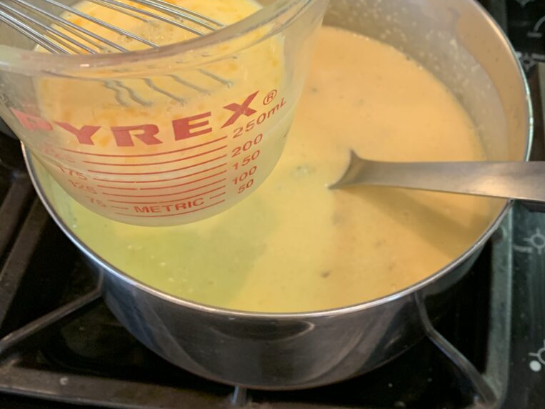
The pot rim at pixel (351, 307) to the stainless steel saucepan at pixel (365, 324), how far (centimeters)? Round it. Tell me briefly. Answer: ~2 cm
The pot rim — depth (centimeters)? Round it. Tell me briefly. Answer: Looks like 35 cm.
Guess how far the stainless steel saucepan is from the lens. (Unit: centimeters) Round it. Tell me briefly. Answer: I'd estimate 36 cm.
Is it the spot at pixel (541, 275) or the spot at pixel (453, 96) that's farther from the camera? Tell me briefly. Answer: The spot at pixel (453, 96) is deeper.
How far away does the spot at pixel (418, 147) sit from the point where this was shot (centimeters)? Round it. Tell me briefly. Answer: Estimated at 49 cm.
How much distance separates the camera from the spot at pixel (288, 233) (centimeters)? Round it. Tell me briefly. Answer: I'd say 44 cm.
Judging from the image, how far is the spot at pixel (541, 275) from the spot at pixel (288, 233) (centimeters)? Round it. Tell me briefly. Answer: Roughly 11 cm.
